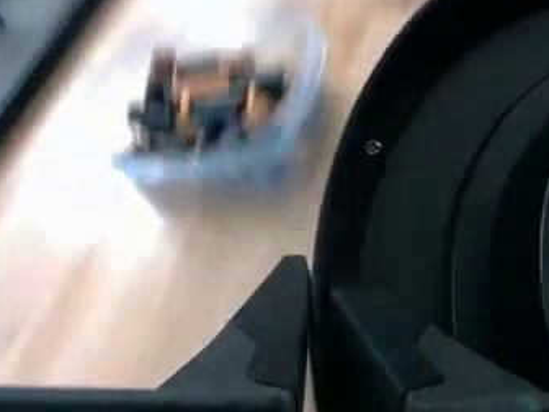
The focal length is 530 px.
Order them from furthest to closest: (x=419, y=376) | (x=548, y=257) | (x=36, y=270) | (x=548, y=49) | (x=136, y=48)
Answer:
(x=136, y=48) > (x=36, y=270) > (x=548, y=49) > (x=548, y=257) > (x=419, y=376)

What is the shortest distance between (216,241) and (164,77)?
108 mm

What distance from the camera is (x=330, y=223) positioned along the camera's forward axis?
11.3 centimetres

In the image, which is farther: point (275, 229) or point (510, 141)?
point (275, 229)

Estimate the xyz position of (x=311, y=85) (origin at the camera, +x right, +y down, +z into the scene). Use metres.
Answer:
(0.017, -0.057, 0.249)

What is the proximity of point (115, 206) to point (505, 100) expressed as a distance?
0.249 metres

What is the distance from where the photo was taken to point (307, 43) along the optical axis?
0.317m

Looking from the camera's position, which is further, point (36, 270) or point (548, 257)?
point (36, 270)

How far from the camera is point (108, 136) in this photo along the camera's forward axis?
36.4 centimetres

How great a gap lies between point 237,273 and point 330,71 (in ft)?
0.413

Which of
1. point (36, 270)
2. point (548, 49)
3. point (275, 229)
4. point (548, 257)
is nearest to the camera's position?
point (548, 257)

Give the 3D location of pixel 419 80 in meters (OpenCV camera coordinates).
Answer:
(0.037, -0.032, 0.134)

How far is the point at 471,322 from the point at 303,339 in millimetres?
53

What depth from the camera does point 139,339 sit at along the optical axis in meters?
0.265

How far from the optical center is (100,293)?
0.962 feet

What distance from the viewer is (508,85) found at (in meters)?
0.134

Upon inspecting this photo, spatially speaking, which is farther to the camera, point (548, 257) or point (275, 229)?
point (275, 229)

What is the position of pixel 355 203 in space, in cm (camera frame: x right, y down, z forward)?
(1.8, -0.1, 12.1)

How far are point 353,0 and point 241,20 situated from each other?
0.084m

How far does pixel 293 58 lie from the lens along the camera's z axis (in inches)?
12.50

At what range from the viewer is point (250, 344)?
0.069 meters

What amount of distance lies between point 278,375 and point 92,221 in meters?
0.289

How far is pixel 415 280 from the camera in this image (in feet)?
0.382
